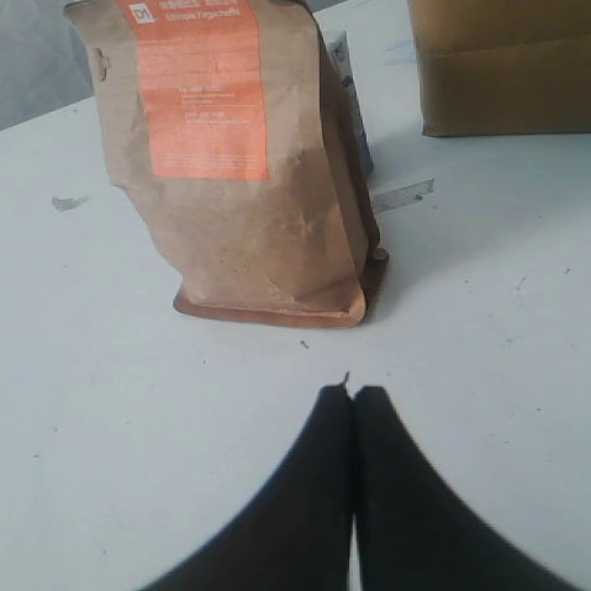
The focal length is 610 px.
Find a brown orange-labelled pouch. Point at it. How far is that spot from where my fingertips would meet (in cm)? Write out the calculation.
Where the fingertips would meet: at (353, 429), depth ≈ 12.0 cm
Brown orange-labelled pouch: at (230, 143), depth ≈ 27.5 cm
Forward = object depth - fingertip depth = 27.5 - 12.0 = 15.5 cm
Right of the fingertips ≈ -5.4 cm
Down from the fingertips ≈ -8.8 cm
Total distance = √(forward² + right² + down²) = √(15.5² + (-5.4)² + (-8.8)²) = 18.6 cm
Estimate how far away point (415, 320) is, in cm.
32.5
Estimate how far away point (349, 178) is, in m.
0.299
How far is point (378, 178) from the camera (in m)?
0.440
